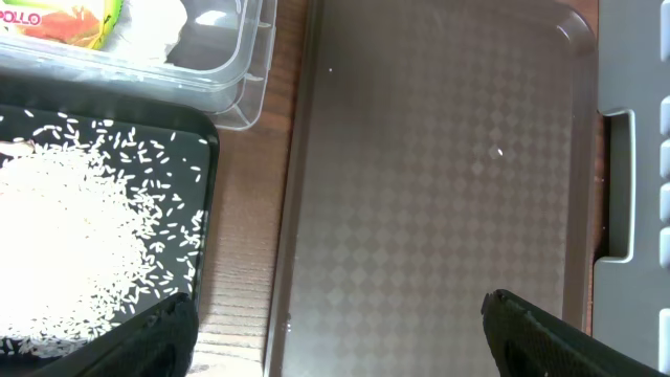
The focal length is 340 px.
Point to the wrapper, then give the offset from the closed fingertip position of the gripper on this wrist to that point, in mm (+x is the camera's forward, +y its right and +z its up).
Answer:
(63, 21), offset (123, -177, 142)

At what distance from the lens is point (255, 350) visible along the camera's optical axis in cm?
26.3

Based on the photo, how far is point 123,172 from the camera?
24.6 cm

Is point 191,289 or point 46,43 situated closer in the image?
point 46,43

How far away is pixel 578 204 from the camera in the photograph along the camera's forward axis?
1.125ft

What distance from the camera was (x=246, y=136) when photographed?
27.0 centimetres

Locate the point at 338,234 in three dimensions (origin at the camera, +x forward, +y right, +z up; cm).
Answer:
(28.4, 0.1, -3.7)

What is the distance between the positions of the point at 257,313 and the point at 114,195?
137 millimetres

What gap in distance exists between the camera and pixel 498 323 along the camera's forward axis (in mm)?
96

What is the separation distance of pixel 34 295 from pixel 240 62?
0.215 m

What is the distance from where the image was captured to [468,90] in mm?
323

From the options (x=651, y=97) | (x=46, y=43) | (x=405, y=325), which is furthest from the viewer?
(x=651, y=97)

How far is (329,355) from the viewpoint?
275 millimetres

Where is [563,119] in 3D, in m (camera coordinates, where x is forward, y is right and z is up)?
(0.347, 0.232, 0.071)

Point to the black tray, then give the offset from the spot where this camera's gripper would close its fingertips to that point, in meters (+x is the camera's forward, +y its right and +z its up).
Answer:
(204, 157), offset (0.165, -0.101, 0.058)

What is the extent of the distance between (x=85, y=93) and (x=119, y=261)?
0.118m

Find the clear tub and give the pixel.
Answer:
(209, 78)

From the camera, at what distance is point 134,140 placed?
24.9cm

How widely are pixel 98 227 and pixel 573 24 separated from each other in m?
0.475

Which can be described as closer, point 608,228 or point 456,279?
point 456,279
